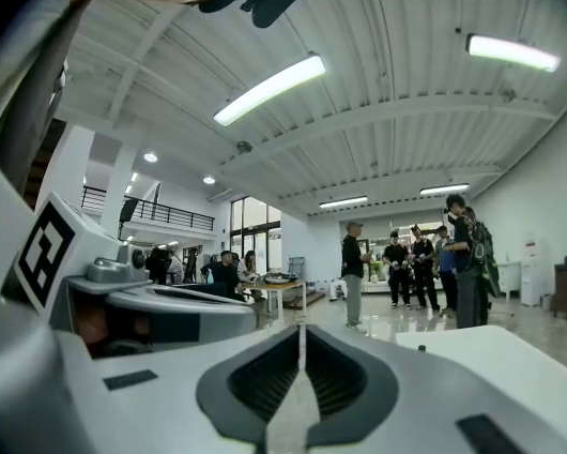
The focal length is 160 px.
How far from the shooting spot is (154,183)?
6.961 meters

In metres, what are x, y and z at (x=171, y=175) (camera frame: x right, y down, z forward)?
(-4.335, -2.068, 5.675)

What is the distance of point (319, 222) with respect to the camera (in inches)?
217.93

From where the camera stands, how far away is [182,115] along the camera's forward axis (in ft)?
5.679

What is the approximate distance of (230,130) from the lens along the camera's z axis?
6.893 feet

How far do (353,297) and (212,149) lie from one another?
3.167 m

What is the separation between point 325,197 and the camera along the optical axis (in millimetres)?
4288

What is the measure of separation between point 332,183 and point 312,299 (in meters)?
2.944

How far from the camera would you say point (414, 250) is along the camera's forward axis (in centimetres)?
255.3

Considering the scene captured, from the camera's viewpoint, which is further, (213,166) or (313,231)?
(313,231)

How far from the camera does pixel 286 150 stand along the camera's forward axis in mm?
2559

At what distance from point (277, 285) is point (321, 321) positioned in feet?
3.454

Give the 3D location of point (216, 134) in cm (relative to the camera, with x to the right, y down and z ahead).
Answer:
(-97.2, -133.6, 215.2)

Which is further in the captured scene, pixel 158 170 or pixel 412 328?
pixel 158 170

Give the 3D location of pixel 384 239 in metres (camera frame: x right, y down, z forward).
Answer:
(3.195, 0.340, 4.542)

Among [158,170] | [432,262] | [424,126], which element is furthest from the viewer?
[158,170]

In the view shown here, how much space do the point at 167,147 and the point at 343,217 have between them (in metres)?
4.893

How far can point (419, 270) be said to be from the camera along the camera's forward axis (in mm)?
2478

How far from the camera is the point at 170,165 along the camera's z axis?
5041 millimetres

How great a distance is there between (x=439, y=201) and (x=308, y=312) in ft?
16.043

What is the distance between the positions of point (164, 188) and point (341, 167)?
771.0cm

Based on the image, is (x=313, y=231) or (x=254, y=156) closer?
(x=254, y=156)

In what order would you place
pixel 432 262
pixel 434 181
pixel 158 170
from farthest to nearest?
pixel 158 170
pixel 434 181
pixel 432 262
